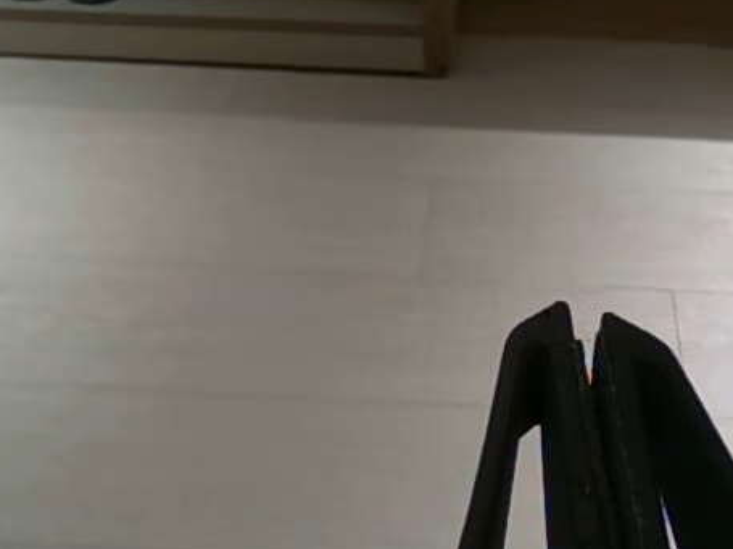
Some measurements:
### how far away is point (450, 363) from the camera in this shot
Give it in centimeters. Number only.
106.8

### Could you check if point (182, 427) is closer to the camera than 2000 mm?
Yes.

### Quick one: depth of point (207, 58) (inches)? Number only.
61.2

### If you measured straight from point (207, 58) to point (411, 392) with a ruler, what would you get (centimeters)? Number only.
71.6

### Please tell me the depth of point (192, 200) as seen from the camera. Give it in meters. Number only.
1.307

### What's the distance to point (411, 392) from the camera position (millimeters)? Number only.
1037

